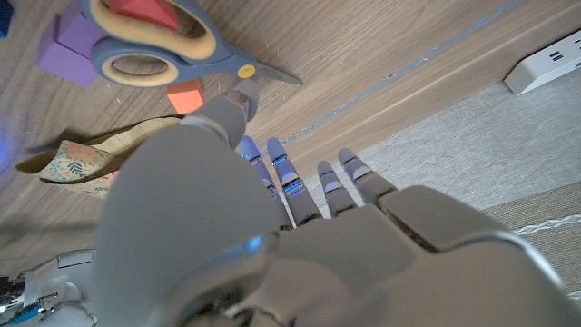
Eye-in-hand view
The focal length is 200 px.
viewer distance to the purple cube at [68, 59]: 0.136 meters
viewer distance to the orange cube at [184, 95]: 0.194 meters
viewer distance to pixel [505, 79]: 0.453 meters
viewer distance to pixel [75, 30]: 0.125 meters
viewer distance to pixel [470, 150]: 0.462 meters
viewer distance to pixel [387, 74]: 0.308 meters
